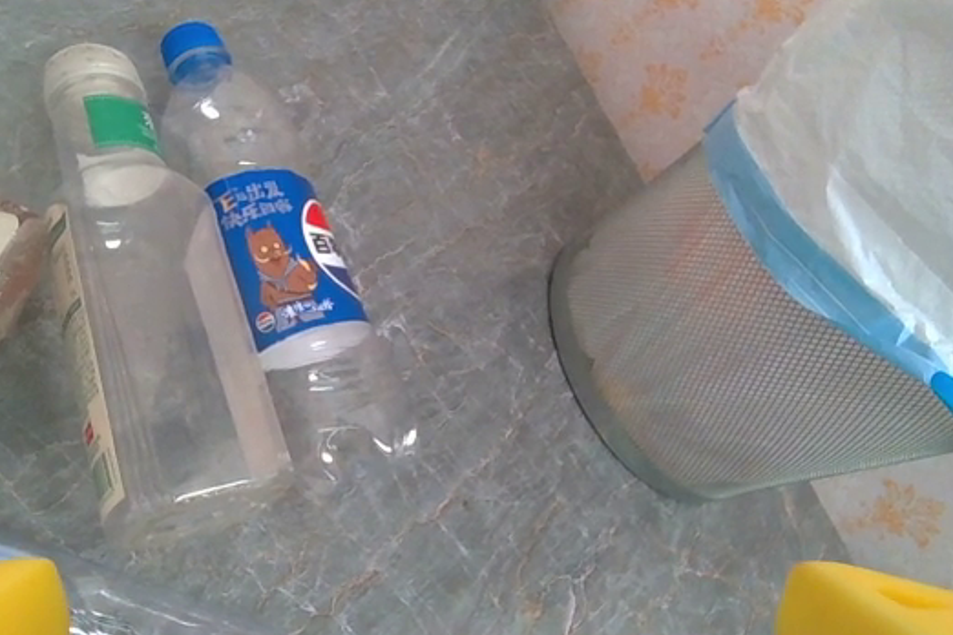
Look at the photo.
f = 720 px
Toward which side of the frame must the white-capped bottle located at (148,329) be moved to get to the bin located at (749,364)? Say left or right.

right

Against the white-capped bottle located at (148,329) as a reference, what is the depth of the bin located at (749,364) relative to the camera? Answer farther or closer.

farther

The gripper should back off from the blue-capped bottle located at (283,280); which way should it move sideways?

right

Would the gripper's fingertips pass the blue-capped bottle located at (283,280) on a forward move of 19 inches? Return a boolean.

True

